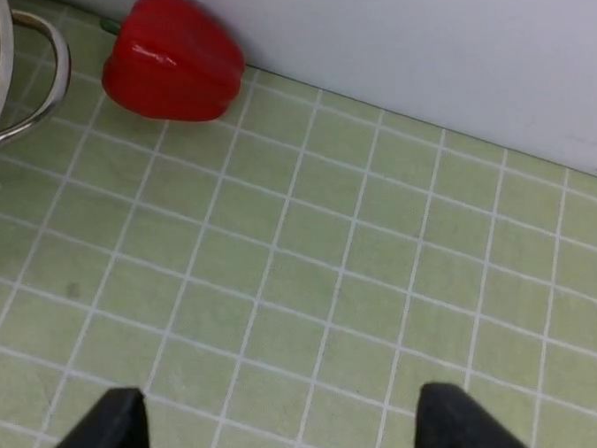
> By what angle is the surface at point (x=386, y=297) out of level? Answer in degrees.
0 deg.
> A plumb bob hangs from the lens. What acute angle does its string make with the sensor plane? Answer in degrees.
62 deg.
